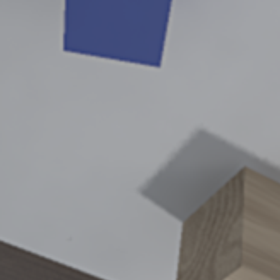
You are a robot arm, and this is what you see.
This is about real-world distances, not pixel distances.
Straight-line distance, the spot at (x=219, y=4) to the spot at (x=154, y=159): 8 centimetres.
The depth of the spot at (x=154, y=159) is 29 centimetres.
Of the spot at (x=219, y=4) and the spot at (x=2, y=91), the one with the larger depth is the spot at (x=2, y=91).
From the spot at (x=129, y=166) to the spot at (x=2, y=91) it is 6 centimetres.
Measured from the camera, the spot at (x=129, y=166) is 29 centimetres away.
